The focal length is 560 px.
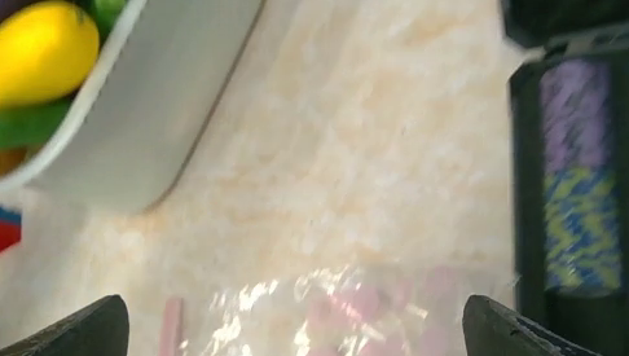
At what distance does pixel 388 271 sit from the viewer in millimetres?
414

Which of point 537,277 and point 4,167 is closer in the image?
point 537,277

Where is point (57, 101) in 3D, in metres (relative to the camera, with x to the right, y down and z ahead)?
(-0.197, -0.058, 0.433)

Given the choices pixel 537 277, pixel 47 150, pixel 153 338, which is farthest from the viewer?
pixel 153 338

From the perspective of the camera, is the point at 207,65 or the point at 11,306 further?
the point at 11,306

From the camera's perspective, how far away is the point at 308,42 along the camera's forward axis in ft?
1.774

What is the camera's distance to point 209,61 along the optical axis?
0.532 metres

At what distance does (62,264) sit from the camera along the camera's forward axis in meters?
0.595

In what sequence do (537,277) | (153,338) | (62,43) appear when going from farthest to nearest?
(153,338)
(62,43)
(537,277)

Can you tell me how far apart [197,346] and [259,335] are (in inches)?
2.53

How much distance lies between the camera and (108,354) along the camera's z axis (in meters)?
0.127

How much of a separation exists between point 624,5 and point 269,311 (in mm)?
326

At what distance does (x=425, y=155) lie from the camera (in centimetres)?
43.6

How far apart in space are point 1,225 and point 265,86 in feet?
1.161

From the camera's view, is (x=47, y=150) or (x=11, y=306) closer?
(x=47, y=150)

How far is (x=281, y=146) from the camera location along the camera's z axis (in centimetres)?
50.8

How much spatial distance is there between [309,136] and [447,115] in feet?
0.399

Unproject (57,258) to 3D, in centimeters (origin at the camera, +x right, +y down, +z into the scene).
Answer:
(-28.1, 8.8, 60.4)

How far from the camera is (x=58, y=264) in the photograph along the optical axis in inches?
23.55

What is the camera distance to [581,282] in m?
0.290

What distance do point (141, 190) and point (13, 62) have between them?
16.8cm

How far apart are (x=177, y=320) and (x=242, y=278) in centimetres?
7.5

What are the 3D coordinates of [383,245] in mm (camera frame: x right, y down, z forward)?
(53, 51, 424)
